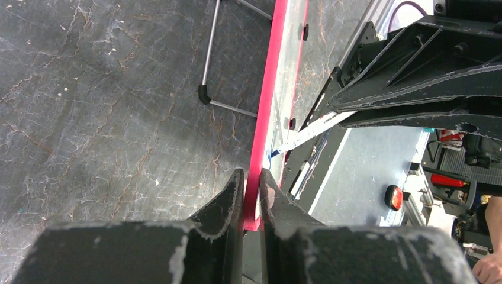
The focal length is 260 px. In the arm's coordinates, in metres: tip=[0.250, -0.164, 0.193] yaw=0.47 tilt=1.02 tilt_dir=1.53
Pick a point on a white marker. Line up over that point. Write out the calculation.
White marker: pixel (331, 118)
Spot straight below the gripper: (152, 153)
Error right in the picture: about 0.066 m
Error up in the picture: about 0.034 m
Picture right, in the arm's axes = (cos(yaw), sin(yaw)) = (cos(0.47), sin(0.47)) = (0.892, 0.453)
Picture up, in the arm's axes = (-sin(yaw), cos(yaw)) = (-0.453, 0.892)
Move = error right * picture right + error up * picture up = 0.066 * (0.892, 0.453) + 0.034 * (-0.453, 0.892) = (0.043, 0.060) m
Goal = tip + move = (0.250, -0.164) + (0.043, 0.060) = (0.293, -0.104) m
Distance to move = sqrt(0.043^2 + 0.060^2) = 0.074 m
Lined up before the move (within 0.02 m)? 0.074 >= 0.02, so no
